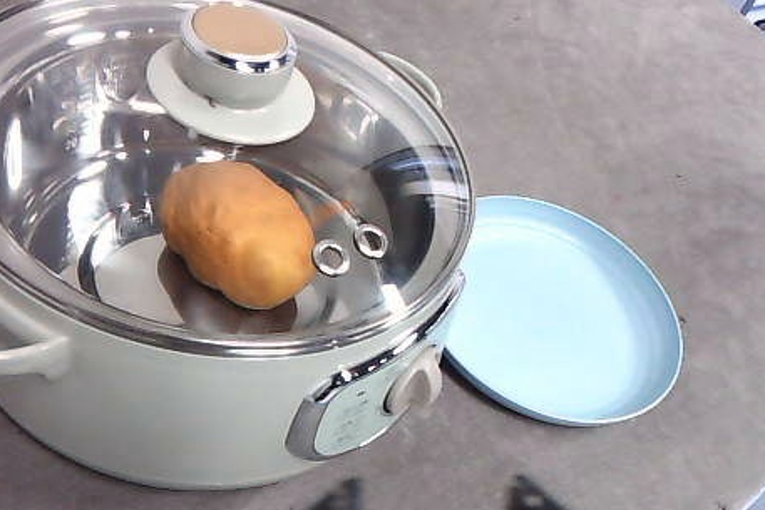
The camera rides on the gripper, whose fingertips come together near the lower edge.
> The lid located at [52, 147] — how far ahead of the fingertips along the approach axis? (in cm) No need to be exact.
Close to 28 cm.
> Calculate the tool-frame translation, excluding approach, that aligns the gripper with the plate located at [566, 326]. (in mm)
You'd move 94 mm right and 104 mm down.
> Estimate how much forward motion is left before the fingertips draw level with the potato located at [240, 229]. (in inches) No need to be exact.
10 in more.
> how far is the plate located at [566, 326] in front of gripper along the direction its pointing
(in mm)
Approximately 400 mm.
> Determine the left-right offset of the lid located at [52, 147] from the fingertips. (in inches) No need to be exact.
8 in left, more or less.
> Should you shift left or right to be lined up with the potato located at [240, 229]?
Looks like left.
